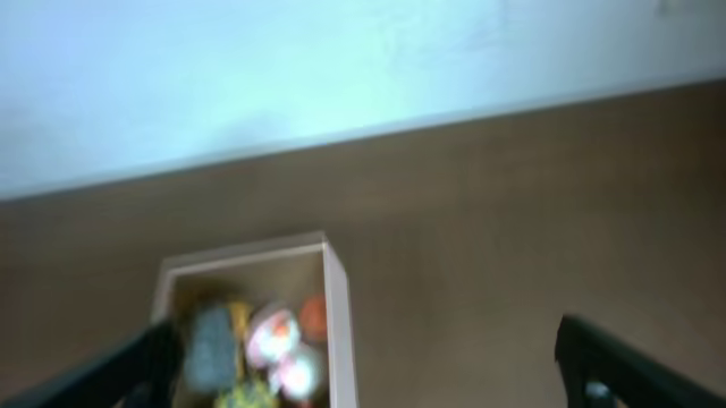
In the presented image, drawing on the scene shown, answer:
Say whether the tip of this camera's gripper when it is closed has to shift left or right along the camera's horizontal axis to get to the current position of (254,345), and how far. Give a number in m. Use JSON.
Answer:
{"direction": "left", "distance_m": 0.116}

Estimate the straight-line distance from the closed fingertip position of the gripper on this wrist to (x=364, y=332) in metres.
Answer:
0.364

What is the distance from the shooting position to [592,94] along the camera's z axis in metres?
0.560

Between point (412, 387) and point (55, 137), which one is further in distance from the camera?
point (55, 137)

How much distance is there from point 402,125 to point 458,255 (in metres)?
0.239

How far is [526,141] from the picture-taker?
54.3cm

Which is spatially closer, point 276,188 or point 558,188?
point 558,188

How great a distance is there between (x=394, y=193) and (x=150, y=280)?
1.241 feet

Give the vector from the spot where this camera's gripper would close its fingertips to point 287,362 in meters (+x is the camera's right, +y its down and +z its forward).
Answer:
(-0.076, 0.134, 0.294)

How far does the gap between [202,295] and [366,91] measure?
0.353m

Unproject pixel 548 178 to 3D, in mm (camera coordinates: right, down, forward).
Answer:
(259, -33, 503)

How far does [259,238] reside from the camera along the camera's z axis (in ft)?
1.764

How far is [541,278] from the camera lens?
0.434 metres

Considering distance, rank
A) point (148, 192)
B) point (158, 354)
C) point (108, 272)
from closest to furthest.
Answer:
point (158, 354) → point (108, 272) → point (148, 192)

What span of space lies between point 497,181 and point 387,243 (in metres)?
0.178

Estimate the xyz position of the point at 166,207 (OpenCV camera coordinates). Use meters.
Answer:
(-0.319, 0.009, 0.604)

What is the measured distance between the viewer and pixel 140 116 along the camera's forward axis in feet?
1.809

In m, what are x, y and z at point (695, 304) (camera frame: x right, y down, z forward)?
(0.359, 0.109, 0.389)

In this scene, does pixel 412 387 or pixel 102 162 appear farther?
pixel 102 162

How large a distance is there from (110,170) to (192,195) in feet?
0.597

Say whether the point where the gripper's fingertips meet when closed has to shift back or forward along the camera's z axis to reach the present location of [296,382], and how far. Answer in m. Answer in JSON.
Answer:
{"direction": "forward", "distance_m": 0.278}

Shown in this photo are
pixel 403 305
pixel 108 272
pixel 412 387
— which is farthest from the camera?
pixel 108 272

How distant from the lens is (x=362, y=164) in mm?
576

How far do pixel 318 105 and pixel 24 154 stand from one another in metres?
0.507

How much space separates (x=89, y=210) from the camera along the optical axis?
25.04 inches

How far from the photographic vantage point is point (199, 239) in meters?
0.557

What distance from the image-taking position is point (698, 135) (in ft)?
1.626
